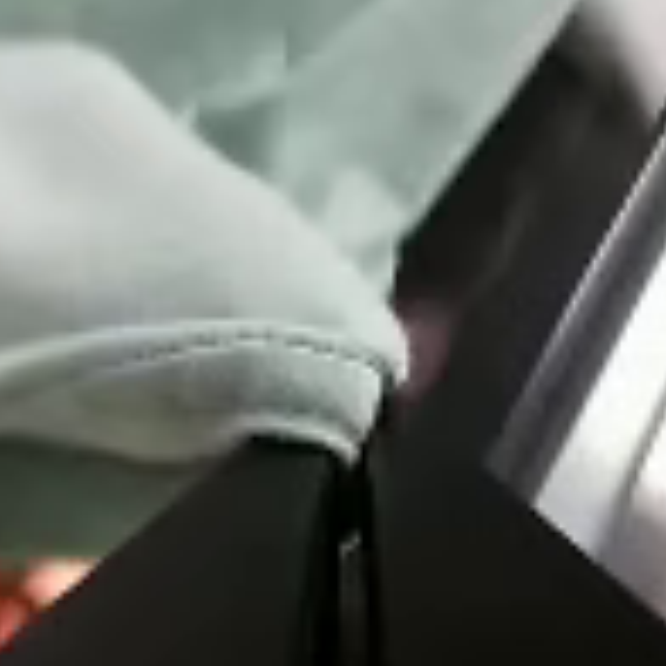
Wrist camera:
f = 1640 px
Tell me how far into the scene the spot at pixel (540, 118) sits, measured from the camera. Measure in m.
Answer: 0.830 m
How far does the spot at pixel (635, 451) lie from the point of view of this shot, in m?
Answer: 0.794 m
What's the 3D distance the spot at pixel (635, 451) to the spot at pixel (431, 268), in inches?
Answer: 5.3 in
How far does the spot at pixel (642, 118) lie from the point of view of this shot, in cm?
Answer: 87.3 cm
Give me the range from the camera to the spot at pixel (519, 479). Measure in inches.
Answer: 30.0 in
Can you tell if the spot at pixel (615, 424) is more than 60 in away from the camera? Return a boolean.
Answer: False
